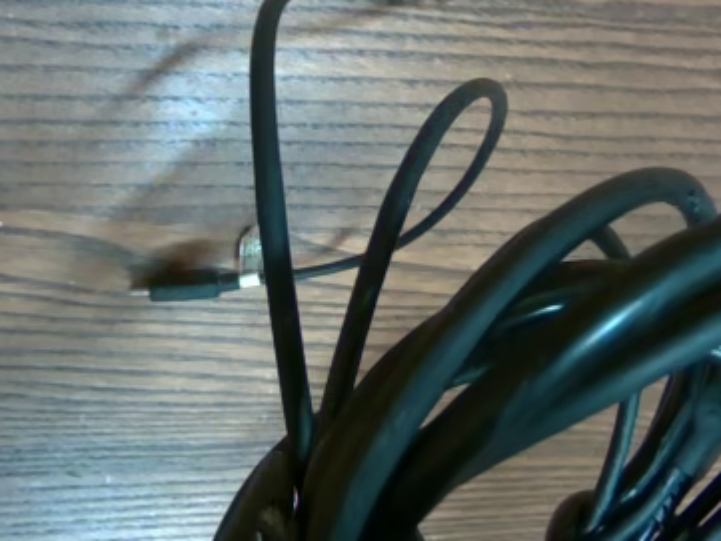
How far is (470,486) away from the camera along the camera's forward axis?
0.262 m

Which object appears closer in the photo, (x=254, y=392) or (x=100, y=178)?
(x=100, y=178)

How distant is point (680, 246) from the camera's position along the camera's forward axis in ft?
0.268

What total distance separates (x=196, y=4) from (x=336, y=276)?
9.8cm

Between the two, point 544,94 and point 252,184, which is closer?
point 252,184

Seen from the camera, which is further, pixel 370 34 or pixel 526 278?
pixel 370 34

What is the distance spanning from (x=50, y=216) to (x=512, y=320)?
152 mm

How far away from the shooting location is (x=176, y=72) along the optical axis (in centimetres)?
19.5

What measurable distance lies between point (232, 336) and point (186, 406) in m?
0.027

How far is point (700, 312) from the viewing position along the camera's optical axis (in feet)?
0.264

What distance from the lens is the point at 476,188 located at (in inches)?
9.53

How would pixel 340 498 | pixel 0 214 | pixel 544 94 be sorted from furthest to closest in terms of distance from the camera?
pixel 544 94 → pixel 0 214 → pixel 340 498

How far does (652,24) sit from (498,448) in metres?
0.239

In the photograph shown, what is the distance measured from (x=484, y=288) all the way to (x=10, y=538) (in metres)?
0.186

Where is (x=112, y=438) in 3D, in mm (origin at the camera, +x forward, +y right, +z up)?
(204, -79, -54)

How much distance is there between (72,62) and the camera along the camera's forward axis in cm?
18.4

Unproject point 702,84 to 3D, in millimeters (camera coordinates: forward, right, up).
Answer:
(277, 144, 79)

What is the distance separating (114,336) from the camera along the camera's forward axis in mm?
200

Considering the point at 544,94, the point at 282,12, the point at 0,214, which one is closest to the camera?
the point at 0,214

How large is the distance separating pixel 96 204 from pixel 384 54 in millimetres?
106

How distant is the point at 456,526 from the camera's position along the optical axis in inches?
10.34

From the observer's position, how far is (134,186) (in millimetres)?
196

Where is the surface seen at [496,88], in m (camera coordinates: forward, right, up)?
(0.238, 0.049, 0.067)
